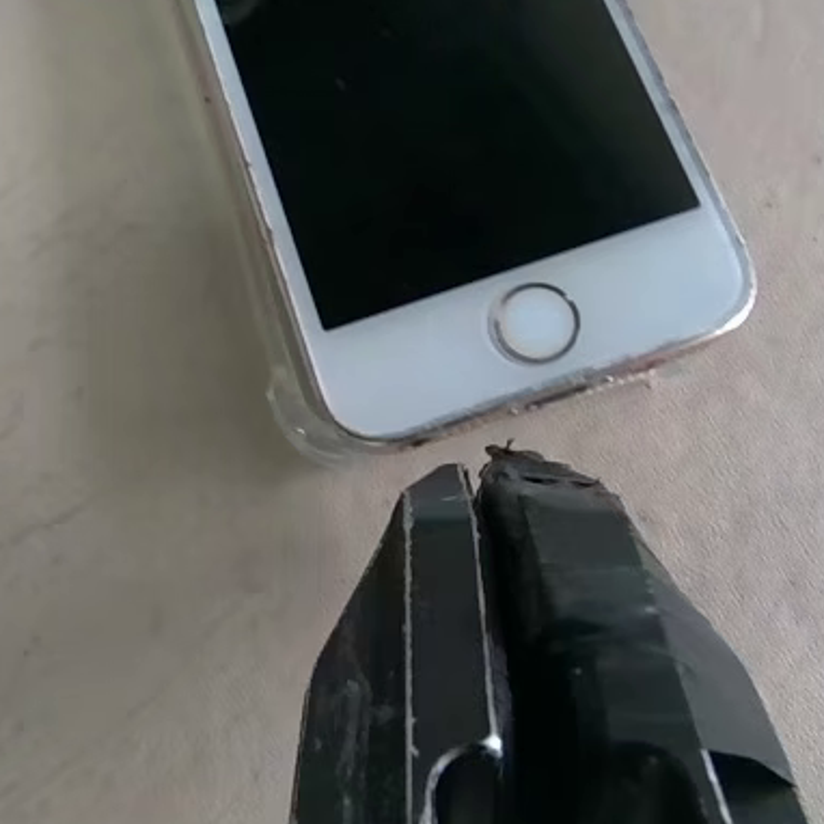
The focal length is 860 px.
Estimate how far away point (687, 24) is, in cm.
13.1
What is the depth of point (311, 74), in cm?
11.9
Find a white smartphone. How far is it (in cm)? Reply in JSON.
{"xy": [492, 227], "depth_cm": 11.5}
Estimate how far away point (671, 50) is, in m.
0.130
